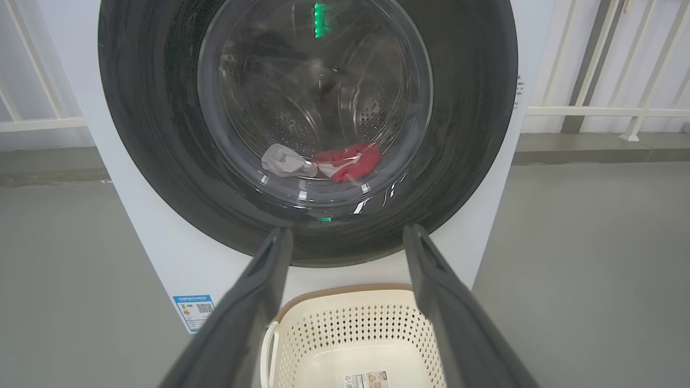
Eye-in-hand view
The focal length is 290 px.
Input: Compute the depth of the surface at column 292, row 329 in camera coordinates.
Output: The depth is 49.8 cm.
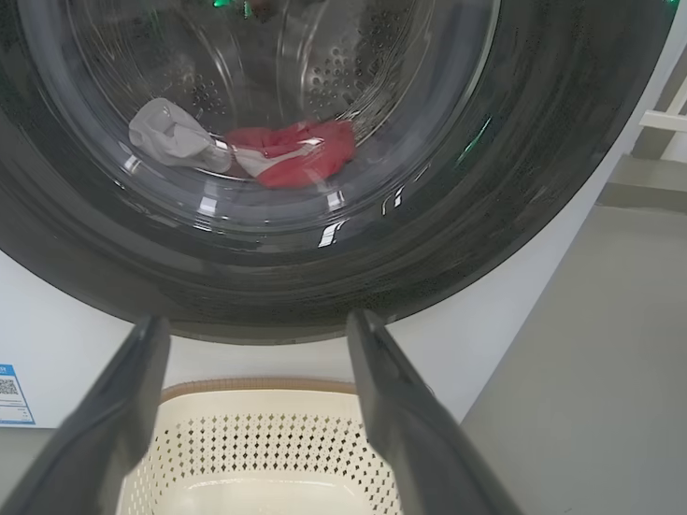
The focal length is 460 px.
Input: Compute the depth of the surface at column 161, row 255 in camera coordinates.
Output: The depth is 36.8 cm.
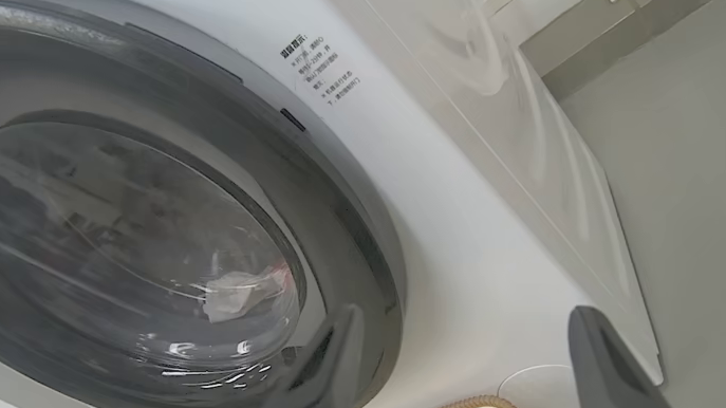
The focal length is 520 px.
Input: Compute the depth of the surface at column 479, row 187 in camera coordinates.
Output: The depth is 39.4 cm.
